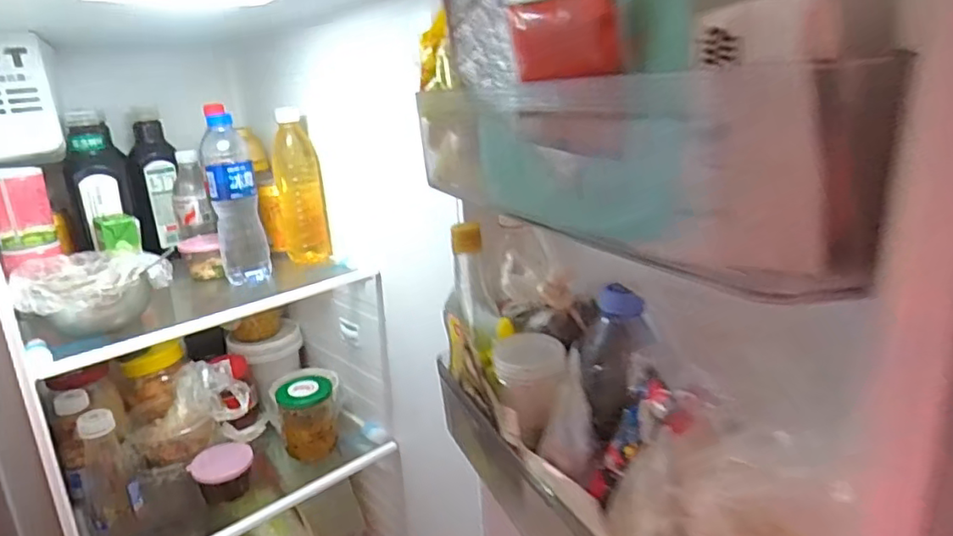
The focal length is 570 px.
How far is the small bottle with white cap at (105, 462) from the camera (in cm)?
74.9
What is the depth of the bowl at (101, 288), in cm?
67.5
